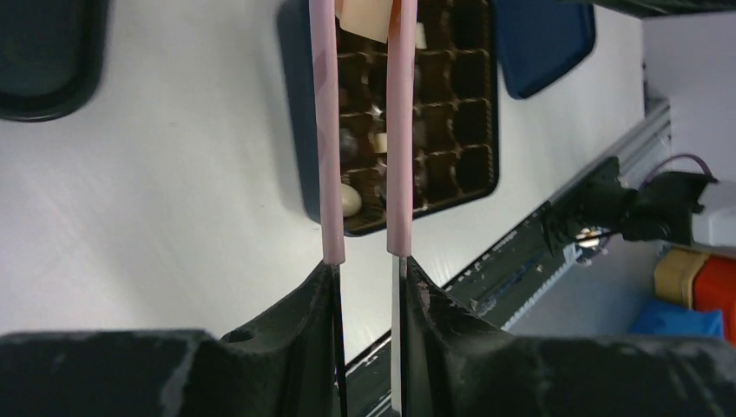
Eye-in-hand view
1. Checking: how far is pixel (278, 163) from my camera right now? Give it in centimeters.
Close to 30.3 centimeters.
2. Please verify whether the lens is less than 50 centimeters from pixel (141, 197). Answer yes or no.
Yes.
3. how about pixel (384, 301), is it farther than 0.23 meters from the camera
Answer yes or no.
Yes.
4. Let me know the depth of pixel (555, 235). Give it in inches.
Roughly 21.1 inches.
